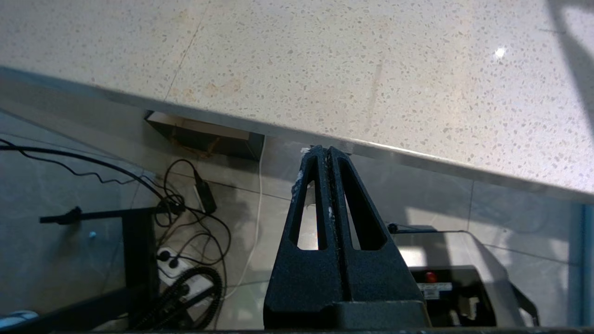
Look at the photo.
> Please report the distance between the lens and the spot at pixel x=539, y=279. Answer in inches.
Somewhere near 38.3 in.
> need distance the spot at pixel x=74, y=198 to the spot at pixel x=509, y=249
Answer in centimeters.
My estimate is 159.6 cm.
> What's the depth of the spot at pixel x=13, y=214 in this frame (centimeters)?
Roughly 114.2 cm.
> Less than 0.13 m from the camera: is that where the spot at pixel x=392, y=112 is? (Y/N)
N
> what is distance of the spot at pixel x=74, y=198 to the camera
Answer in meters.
It's 1.141 m away.
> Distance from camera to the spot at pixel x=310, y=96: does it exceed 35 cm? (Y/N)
N
